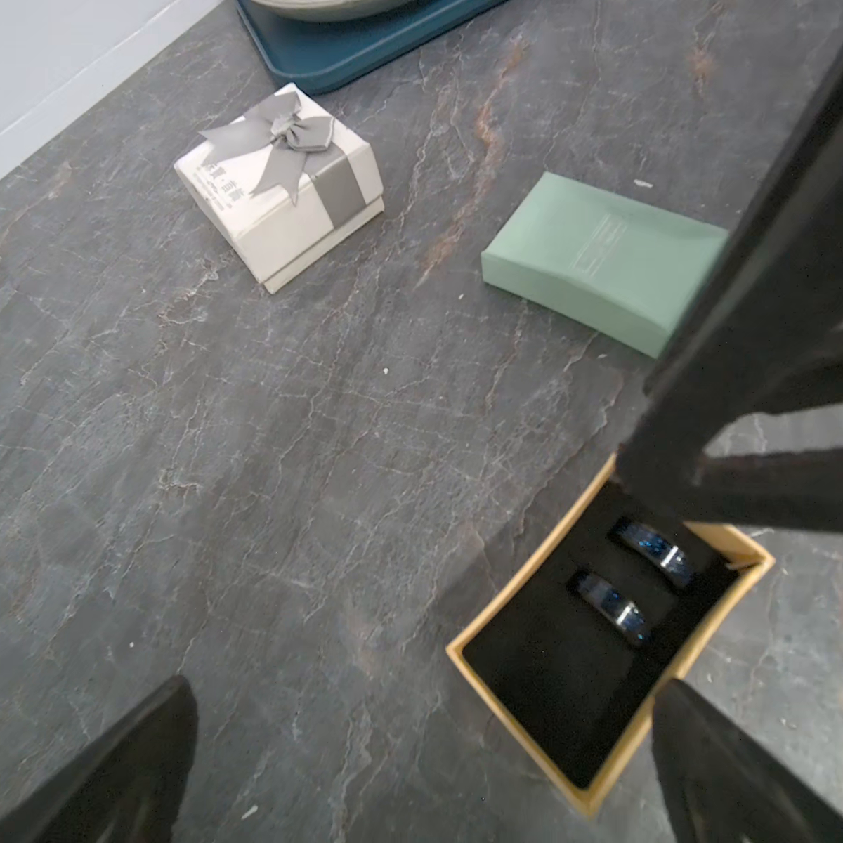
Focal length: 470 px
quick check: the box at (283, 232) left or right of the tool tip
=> left
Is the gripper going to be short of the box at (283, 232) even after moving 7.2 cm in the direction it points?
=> yes
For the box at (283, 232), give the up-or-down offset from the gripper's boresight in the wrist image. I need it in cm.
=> up: 6
